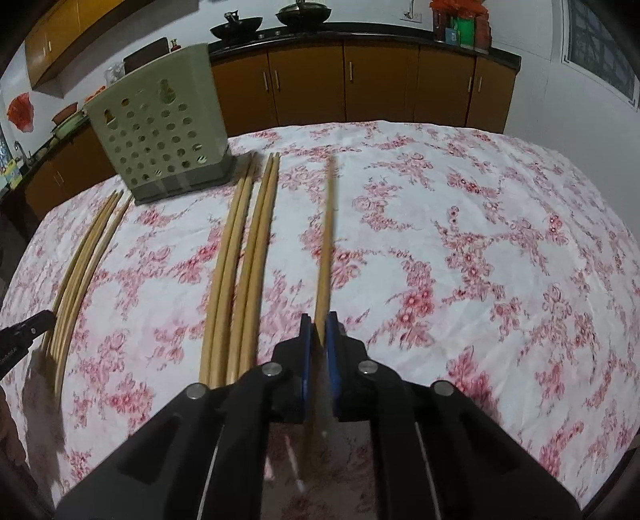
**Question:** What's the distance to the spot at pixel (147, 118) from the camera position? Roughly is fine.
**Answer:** Relative to the camera, the spot at pixel (147, 118) sits at a depth of 15 cm.

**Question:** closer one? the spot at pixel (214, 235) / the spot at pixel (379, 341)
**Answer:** Of the spot at pixel (214, 235) and the spot at pixel (379, 341), nearest the camera position is the spot at pixel (379, 341).

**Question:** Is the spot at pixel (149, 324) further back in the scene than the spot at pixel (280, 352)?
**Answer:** yep

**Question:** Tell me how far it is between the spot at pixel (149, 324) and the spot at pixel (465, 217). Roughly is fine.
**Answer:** The spot at pixel (465, 217) lies at a distance from the spot at pixel (149, 324) of about 25 cm.

